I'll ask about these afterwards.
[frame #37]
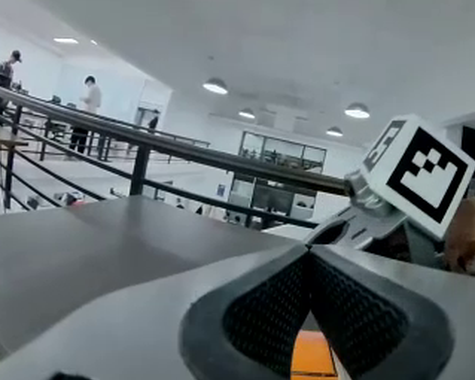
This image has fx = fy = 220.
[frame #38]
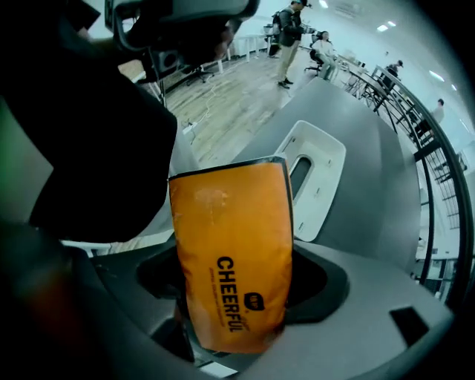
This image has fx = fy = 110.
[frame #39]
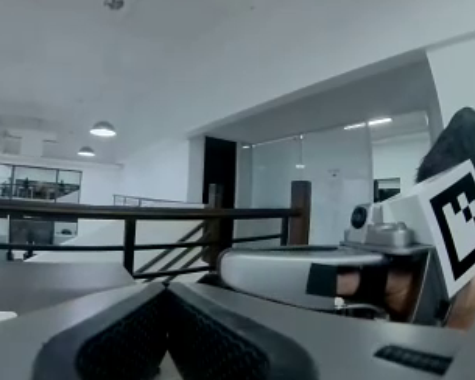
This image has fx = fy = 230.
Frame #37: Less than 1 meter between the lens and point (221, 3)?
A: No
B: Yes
A: No
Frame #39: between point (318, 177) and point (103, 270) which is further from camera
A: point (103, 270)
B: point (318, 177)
B: point (318, 177)
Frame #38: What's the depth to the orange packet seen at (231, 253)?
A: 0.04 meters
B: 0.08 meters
B: 0.08 meters
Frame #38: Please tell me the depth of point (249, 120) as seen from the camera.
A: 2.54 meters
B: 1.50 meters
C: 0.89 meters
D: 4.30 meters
B: 1.50 meters
